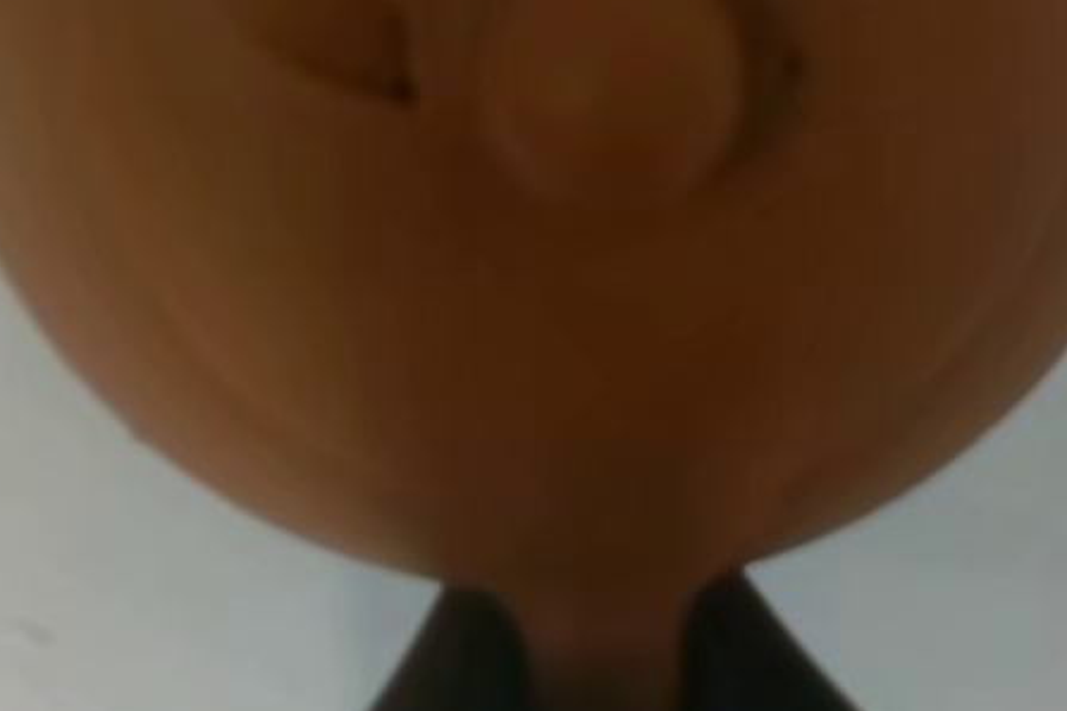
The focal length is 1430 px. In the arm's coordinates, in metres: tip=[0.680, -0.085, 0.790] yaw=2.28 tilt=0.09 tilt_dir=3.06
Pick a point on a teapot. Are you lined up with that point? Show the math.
Teapot: at (559, 106)
Going straight down, the gripper lands at: (586, 626)
Gap right in the image ≈ 0.000 m
Gap up in the image ≈ 0.037 m
Image right, in the arm's axes = (cos(yaw), sin(yaw)) = (cos(2.28), sin(2.28)) = (-0.651, 0.759)
Image up, in the arm's axes = (-sin(yaw), cos(yaw)) = (-0.759, -0.651)
Move = gap right × image right + gap up × image up = 0.000 × (-0.651, 0.759) + 0.037 × (-0.759, -0.651) = (-0.028, -0.024) m
New position = tip + move = (0.680, -0.085) + (-0.028, -0.024) = (0.652, -0.109) m
Length of the move = √((-0.028)² + (-0.024)²) = 0.037 m
Lined up (within 0.02 m)? 0.037 ≥ 0.02, so no
